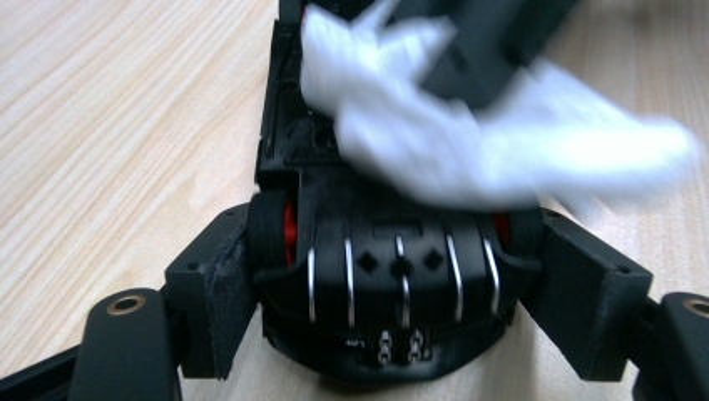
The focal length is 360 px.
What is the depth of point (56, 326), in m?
0.115
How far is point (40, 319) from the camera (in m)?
0.117
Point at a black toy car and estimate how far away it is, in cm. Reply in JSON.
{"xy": [393, 251], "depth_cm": 7.2}
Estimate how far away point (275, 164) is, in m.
0.084
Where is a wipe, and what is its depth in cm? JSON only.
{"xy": [467, 151], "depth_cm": 6.8}
